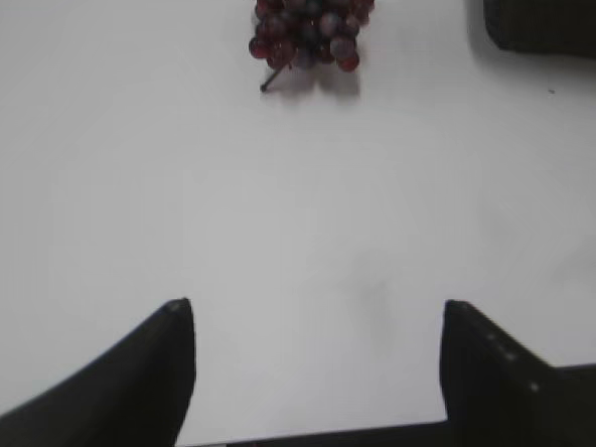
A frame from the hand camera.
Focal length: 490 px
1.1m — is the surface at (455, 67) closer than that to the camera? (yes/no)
yes

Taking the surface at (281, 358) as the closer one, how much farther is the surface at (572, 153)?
~0.075m

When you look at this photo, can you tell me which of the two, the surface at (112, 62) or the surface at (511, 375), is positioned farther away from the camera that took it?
the surface at (112, 62)

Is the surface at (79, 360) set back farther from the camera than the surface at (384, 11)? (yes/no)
no

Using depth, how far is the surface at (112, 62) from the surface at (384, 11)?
~0.270m

